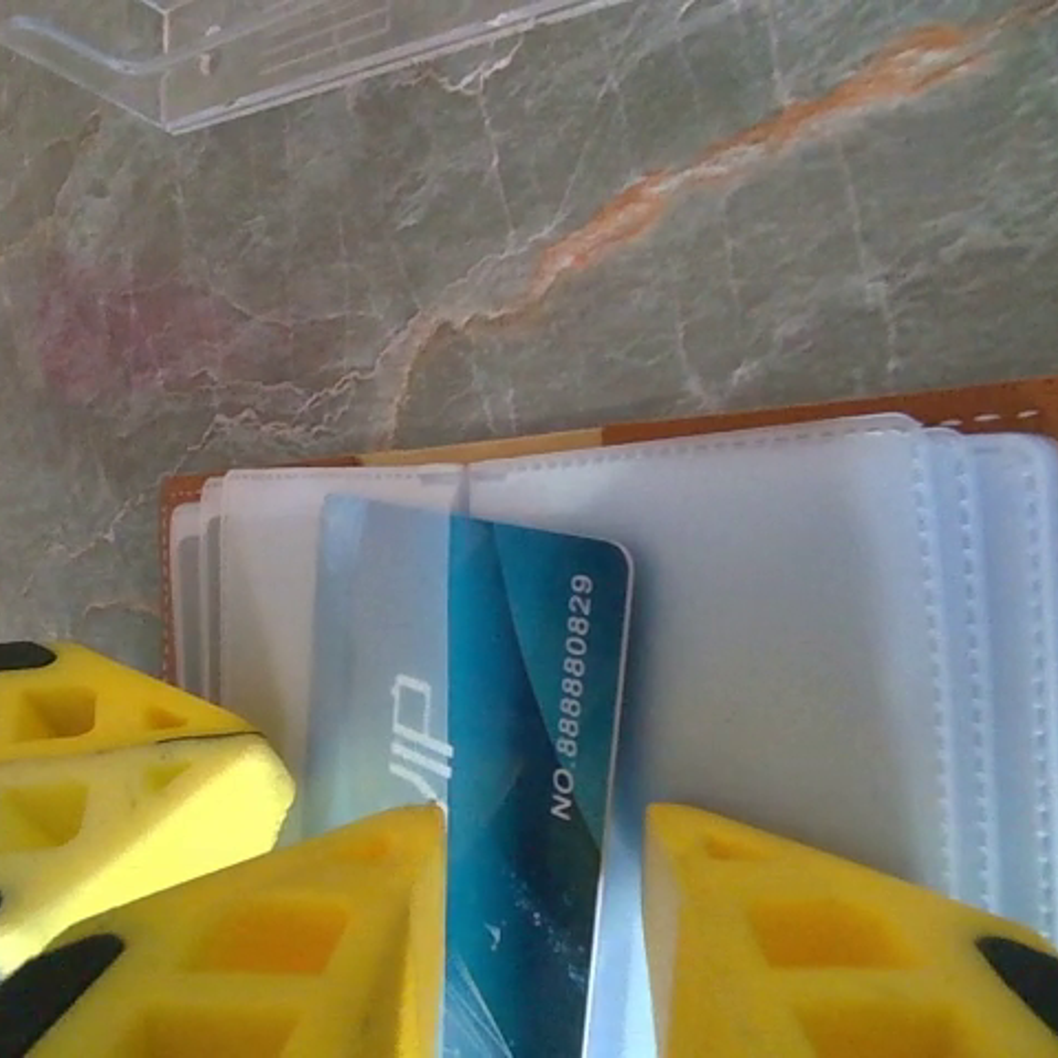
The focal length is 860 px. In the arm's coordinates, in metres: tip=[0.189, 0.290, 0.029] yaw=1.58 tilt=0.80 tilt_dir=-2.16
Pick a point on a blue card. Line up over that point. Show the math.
Blue card: pixel (470, 638)
Where the gripper would land: (569, 835)
Offset right in the picture: about -0.015 m
Offset up in the picture: about 0.020 m
Picture right, in the arm's axes = (cos(yaw), sin(yaw)) = (cos(1.58), sin(1.58)) = (-0.009, 1.000)
Picture up, in the arm's axes = (-sin(yaw), cos(yaw)) = (-1.000, -0.009)
Move = offset right * picture right + offset up * picture up = -0.015 * (-0.009, 1.000) + 0.020 * (-1.000, -0.009) = (-0.020, -0.015) m
Goal = tip + move = (0.189, 0.290) + (-0.020, -0.015) = (0.169, 0.275) m
Distance to move = sqrt((-0.020)^2 + (-0.015)^2) = 0.025 m
Lined up before the move (within 0.02 m)? 0.025 >= 0.02, so no
